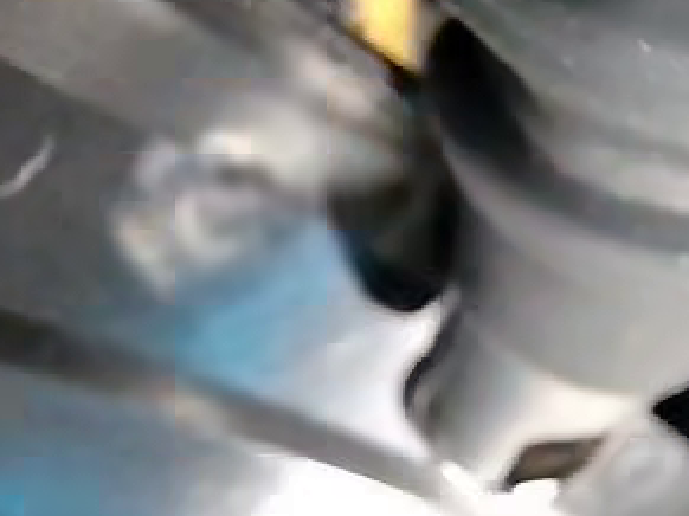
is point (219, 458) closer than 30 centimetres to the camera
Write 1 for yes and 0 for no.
1
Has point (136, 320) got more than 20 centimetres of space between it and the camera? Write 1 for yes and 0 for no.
0
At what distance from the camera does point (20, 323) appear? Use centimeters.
12.0 centimetres
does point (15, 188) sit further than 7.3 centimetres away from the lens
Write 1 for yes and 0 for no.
1
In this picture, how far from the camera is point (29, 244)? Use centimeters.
11.6 centimetres
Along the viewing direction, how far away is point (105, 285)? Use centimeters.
12.2 centimetres
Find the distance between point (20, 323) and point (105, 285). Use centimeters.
1.5 centimetres
